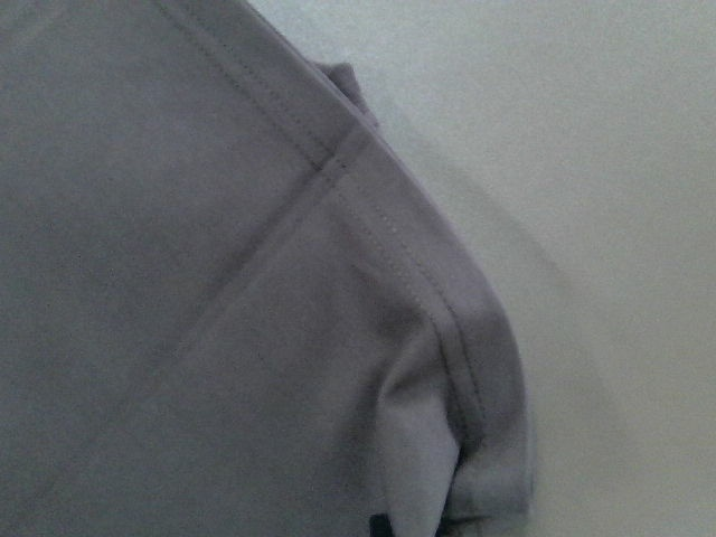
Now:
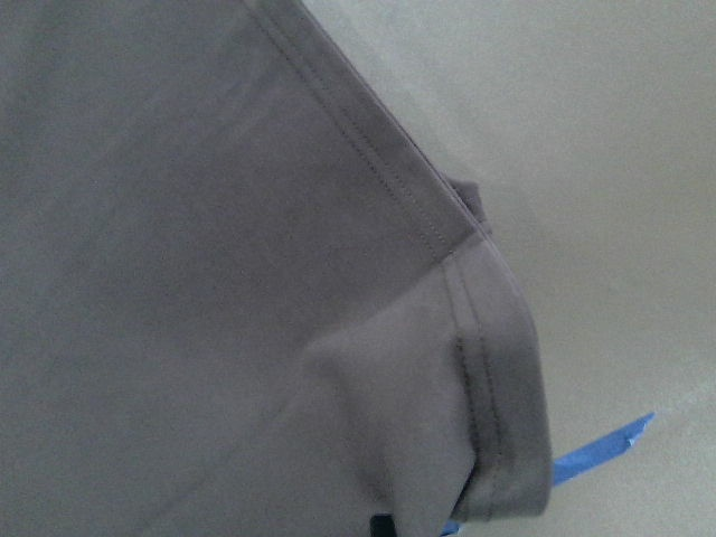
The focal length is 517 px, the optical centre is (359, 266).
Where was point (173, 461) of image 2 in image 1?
out of view
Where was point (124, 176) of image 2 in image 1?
out of view
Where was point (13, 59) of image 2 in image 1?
out of view
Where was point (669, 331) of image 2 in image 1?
out of view
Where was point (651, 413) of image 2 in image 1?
out of view
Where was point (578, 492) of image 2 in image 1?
out of view
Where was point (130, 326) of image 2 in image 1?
out of view
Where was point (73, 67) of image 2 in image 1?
out of view
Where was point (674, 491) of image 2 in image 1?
out of view
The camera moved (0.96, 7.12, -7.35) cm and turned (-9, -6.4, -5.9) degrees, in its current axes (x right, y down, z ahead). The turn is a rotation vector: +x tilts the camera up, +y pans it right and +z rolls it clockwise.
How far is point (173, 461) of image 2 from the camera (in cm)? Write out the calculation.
Match in image 1: out of view, so can't triangulate
Estimated depth ≈ 24.4 cm
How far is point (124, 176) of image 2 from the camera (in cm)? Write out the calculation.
Match in image 1: out of view, so can't triangulate
Estimated depth ≈ 24.7 cm
